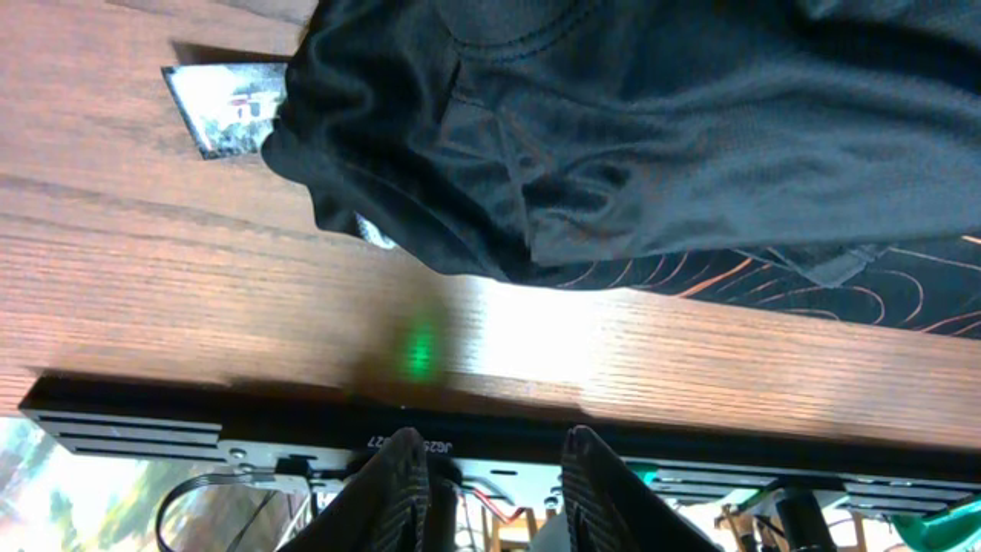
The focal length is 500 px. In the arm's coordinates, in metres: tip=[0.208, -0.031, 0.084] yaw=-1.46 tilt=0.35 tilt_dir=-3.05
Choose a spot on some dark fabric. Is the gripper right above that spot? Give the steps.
Dark fabric: pixel (563, 138)
Spot straight below the gripper: (496, 172)
Offset right in the image ≈ 0.020 m
Offset up in the image ≈ 0.016 m
Image right, in the arm's axes = (cos(yaw), sin(yaw)) = (cos(-1.46), sin(-1.46)) = (0.111, -0.994)
Image up, in the arm's axes = (-sin(yaw), cos(yaw)) = (0.994, 0.111)
Move = offset right × image right + offset up × image up = 0.020 × (0.111, -0.994) + 0.016 × (0.994, 0.111) = (0.018, -0.018) m
New position = tip + move = (0.208, -0.031) + (0.018, -0.018) = (0.226, -0.049) m
Distance to move = √(0.018² + (-0.018)²) = 0.025 m
Lined up (within 0.02 m)? 0.025 ≥ 0.02, so no
